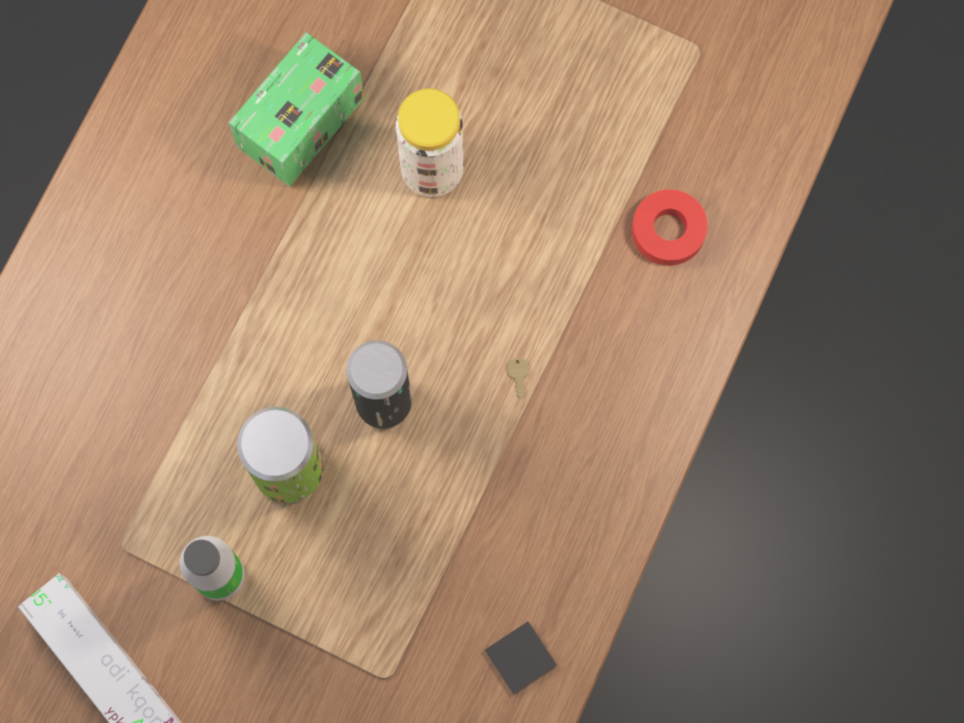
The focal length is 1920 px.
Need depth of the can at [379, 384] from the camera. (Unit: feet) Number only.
5.5

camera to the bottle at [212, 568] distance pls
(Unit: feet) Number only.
5.4

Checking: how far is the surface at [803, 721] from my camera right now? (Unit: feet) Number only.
8.0

